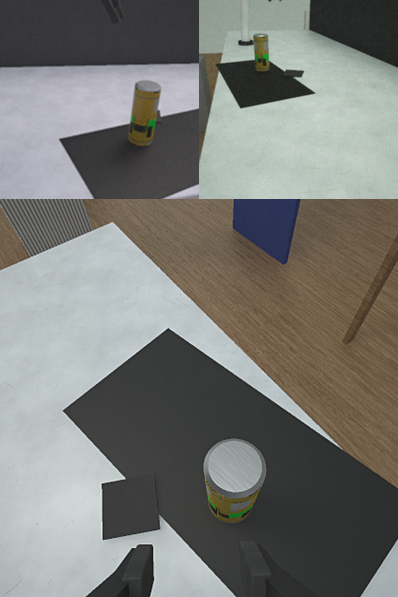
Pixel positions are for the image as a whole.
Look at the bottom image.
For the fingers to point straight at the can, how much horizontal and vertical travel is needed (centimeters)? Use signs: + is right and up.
+3.2, +0.7
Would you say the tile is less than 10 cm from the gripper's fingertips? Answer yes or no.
No
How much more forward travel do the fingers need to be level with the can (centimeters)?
12.7
